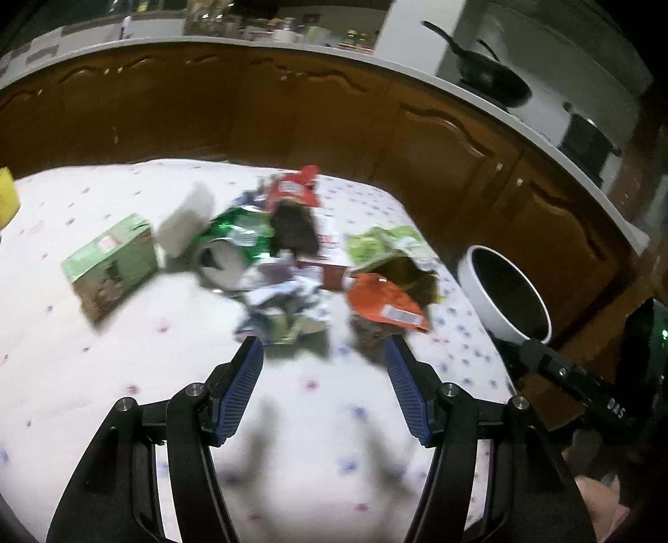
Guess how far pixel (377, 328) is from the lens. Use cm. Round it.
21
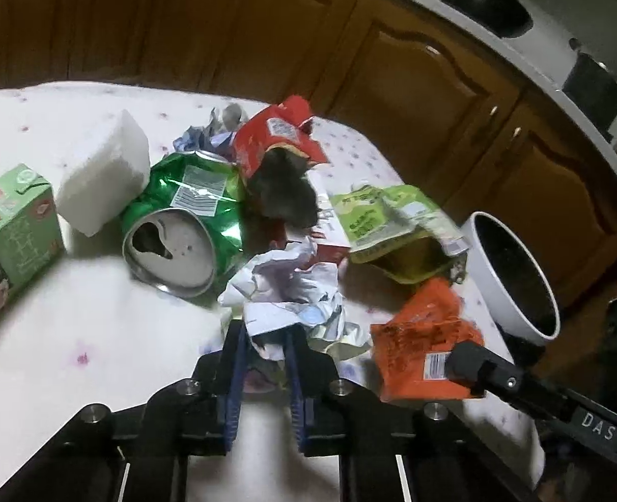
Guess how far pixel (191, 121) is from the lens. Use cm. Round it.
27
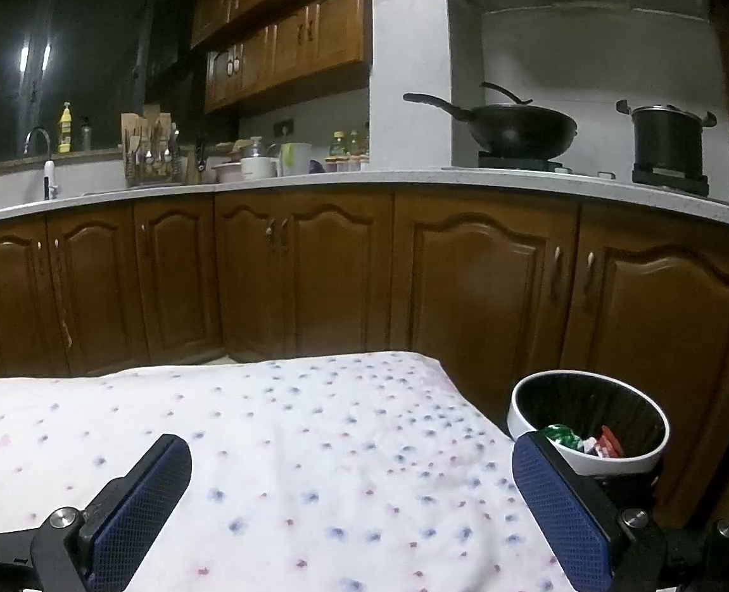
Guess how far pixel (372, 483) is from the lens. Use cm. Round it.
31
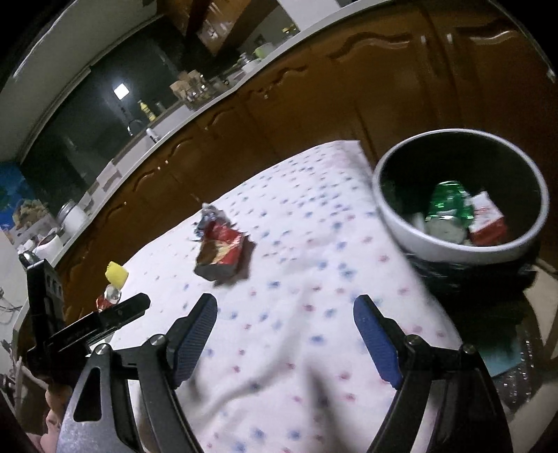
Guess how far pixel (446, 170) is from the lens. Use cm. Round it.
23
